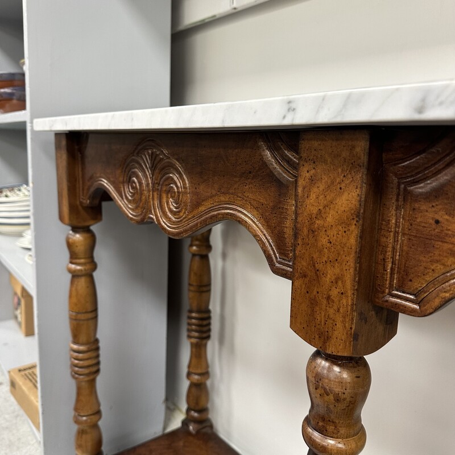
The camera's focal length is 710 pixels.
Measured side to side, is the turned wooden leg seen at (199, 333) larger than 0.33 feet?
No.

